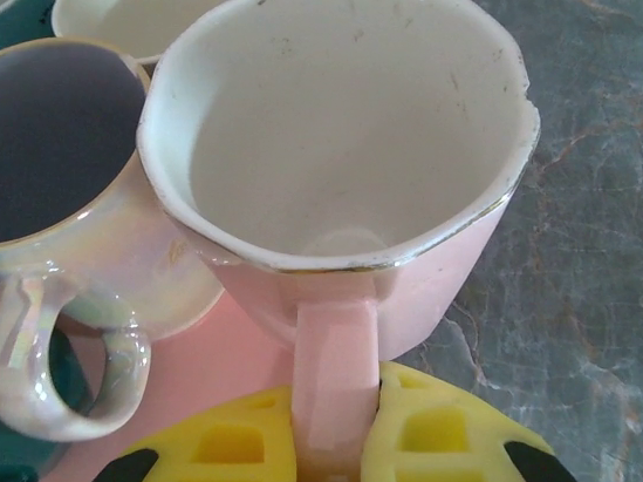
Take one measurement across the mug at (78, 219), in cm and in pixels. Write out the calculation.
Real size ~ 14.8 cm
Edges: (43, 40), (119, 428)
Apparent size = sqrt((119 - 43)**2 + (428 - 40)**2) = 395 px
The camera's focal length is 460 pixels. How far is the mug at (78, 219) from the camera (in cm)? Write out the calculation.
Distance from the camera = focal length * real size / apparent size = 460 * 14.8 / 395 = 17.2 cm
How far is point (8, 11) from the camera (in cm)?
20.0
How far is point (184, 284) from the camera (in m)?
0.195
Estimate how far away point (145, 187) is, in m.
0.144
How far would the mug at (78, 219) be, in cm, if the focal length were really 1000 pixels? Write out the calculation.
Distance from the camera = focal length * real size / apparent size = 1000 * 14.8 / 395 = 37.5 cm
